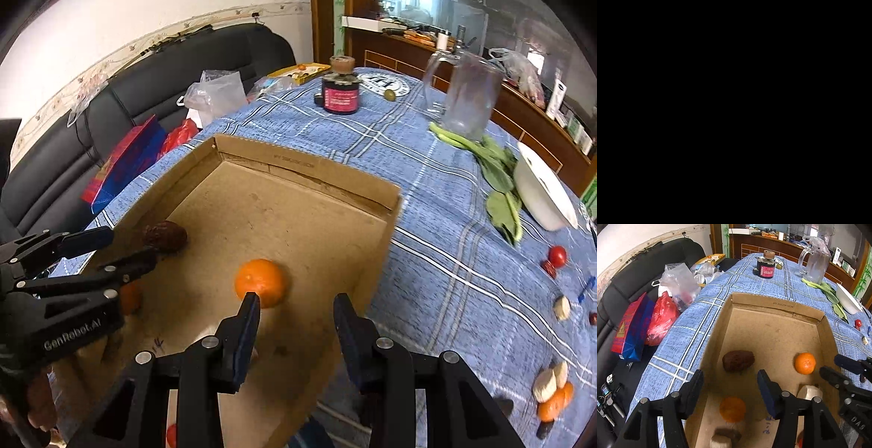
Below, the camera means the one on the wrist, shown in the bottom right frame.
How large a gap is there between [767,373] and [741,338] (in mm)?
72

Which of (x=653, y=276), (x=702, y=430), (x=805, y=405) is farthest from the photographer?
(x=653, y=276)

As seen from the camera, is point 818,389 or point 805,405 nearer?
point 805,405

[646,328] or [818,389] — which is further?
[646,328]

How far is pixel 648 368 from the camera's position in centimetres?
14.7

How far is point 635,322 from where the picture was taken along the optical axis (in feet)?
1.209

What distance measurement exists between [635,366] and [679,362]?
583 mm

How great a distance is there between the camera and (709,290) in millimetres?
254

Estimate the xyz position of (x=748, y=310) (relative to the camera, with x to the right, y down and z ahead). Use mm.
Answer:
(28, -52, 226)

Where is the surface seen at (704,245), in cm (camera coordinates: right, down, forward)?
(-33.9, -106.4, 98.8)

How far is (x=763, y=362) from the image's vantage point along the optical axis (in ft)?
0.537

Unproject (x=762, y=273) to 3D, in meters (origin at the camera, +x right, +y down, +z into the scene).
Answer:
(0.088, -0.193, 0.304)

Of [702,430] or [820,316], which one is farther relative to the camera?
[820,316]

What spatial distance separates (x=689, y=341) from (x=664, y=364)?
57 millimetres

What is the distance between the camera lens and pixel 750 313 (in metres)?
0.221

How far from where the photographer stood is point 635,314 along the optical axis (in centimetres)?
36.5

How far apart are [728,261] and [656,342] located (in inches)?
36.61

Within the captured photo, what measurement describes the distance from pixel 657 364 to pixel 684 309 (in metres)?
0.526

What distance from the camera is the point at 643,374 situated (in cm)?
14.3

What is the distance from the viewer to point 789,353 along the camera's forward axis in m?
0.171

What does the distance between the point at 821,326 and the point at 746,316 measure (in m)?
0.166

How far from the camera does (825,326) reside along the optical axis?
17.8 cm

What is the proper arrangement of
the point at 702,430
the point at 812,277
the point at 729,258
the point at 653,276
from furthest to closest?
1. the point at 729,258
2. the point at 653,276
3. the point at 812,277
4. the point at 702,430
